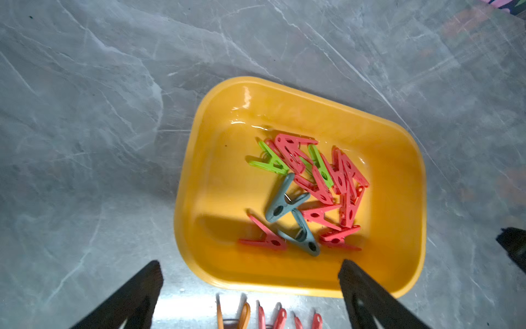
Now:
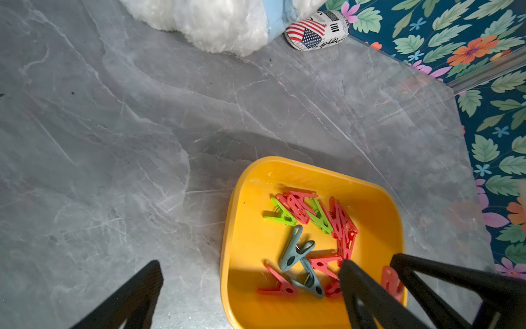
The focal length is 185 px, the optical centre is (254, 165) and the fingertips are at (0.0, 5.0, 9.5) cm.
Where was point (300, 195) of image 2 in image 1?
[295, 140]
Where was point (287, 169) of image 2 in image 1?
[273, 100]
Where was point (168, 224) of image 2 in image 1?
[138, 163]
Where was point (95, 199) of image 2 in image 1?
[58, 131]
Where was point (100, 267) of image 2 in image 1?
[65, 200]
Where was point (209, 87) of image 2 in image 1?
[187, 13]
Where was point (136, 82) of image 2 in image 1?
[101, 6]
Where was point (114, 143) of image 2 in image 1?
[77, 74]
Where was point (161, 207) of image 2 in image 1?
[130, 145]
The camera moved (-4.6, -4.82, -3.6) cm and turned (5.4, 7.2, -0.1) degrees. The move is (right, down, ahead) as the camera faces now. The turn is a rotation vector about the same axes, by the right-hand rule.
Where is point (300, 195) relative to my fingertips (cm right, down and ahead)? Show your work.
Same point in image 1: (295, 140)
Lens distortion: small, but non-square pixels can throw off triangulation
Depth by eye ≈ 26.6 cm
Right of the camera ≈ 6.6 cm
Down from the camera ≈ 4.0 cm
From the fingertips = (right, down, depth) − fingertips = (6.6, 4.0, 26.6) − (0.0, 5.0, 9.5) = (6.6, -1.0, 17.1) cm
Would the fingertips close on that exact spot? no
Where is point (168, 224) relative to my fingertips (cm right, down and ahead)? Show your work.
Same point in image 1: (138, 163)
Lens distortion: small
Corrected for the turn = (138, 163) rotated by (-5.4, -7.2, 0.1) degrees = (102, 181)
Disparity in x = 102 − 168 = -66 px
Pixels from centre = 102 − 254 = -152 px
Depth = (focal length × move right − pixels from centre × move ahead) ÷ disparity = (185 × (-4.6) − (-152) × (-3.6)) ÷ (-66) = (-851 − 547.2) ÷ (-66) = -1398.2 ÷ (-66) = 21.2 cm
Right of the camera ≈ -9.9 cm
Down from the camera ≈ 6.4 cm
From the fingertips = (right, down, depth) − fingertips = (-9.9, 6.4, 21.2) − (0.0, 5.0, 9.5) = (-9.9, 1.4, 11.7) cm
Would the fingertips close on that exact spot? no
